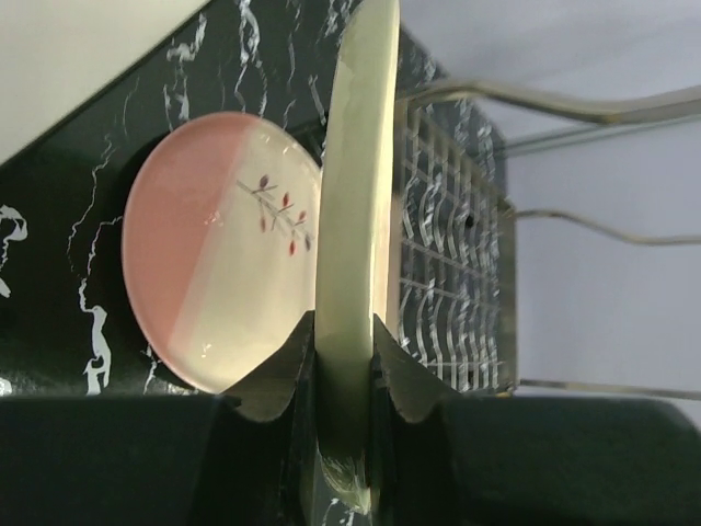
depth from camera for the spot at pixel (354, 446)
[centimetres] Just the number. 10.5
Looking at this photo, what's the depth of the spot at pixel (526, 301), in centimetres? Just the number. 90.7
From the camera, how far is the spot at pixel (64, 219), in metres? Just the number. 0.228
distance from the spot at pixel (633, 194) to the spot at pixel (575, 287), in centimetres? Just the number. 20.6
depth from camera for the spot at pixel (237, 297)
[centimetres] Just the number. 31.0
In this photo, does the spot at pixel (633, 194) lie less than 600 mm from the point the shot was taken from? No
